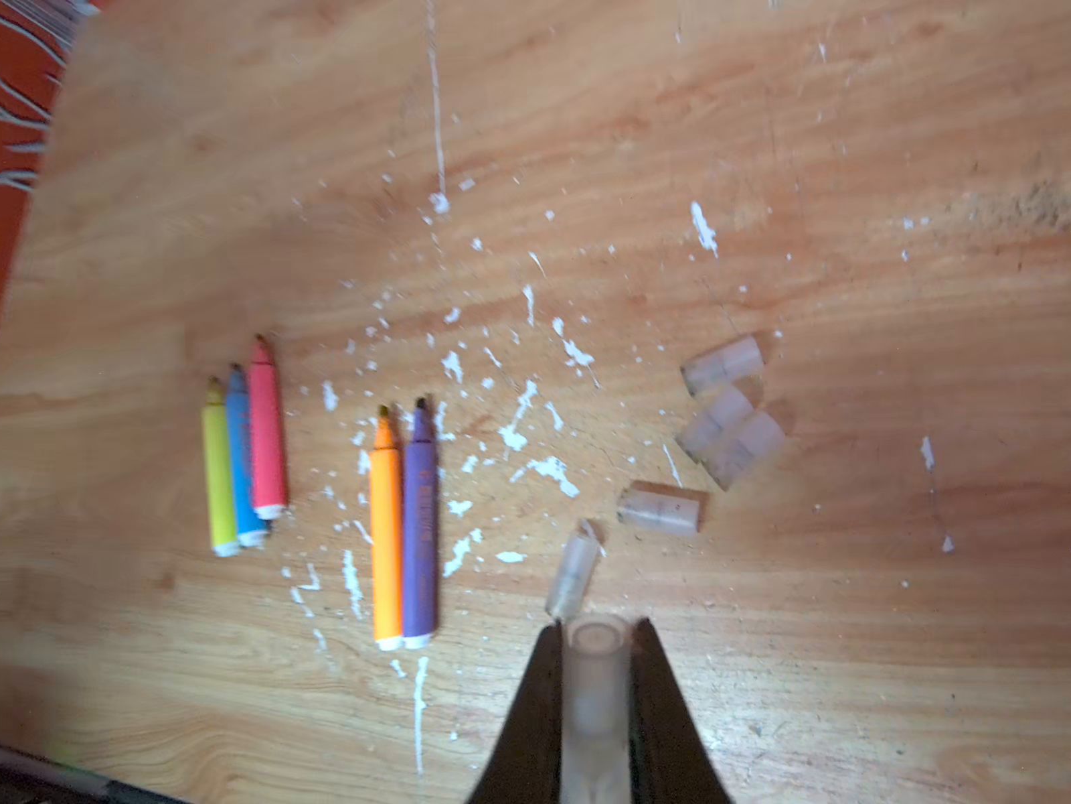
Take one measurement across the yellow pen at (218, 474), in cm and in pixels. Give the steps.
True span ≈ 12.2 cm
Edges: (209, 380), (227, 556)
Span in pixels = √((227 − 209)² + (556 − 380)²) = 177 px
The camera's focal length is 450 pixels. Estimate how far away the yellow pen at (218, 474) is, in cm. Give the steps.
Depth = focal length × true span / span in pixels = 450 × 12.2 / 177 = 31.0 cm
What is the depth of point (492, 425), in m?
0.254
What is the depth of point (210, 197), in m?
0.392
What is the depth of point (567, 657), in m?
0.082
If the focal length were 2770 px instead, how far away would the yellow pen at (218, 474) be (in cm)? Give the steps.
Depth = focal length × true span / span in pixels = 2770 × 12.2 / 177 = 190.9 cm
